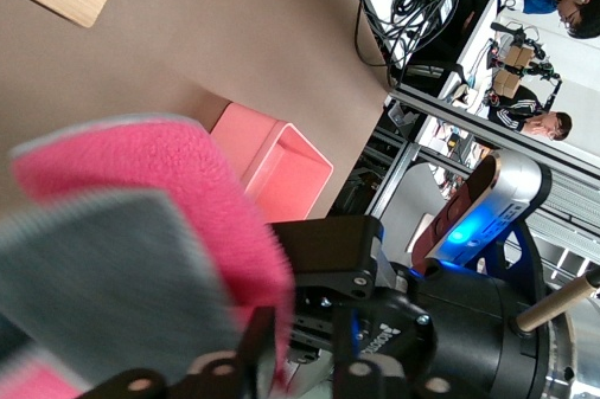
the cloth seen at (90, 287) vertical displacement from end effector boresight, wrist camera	1.7 cm up
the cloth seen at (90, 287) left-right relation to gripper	left
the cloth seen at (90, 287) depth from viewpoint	16.4 cm
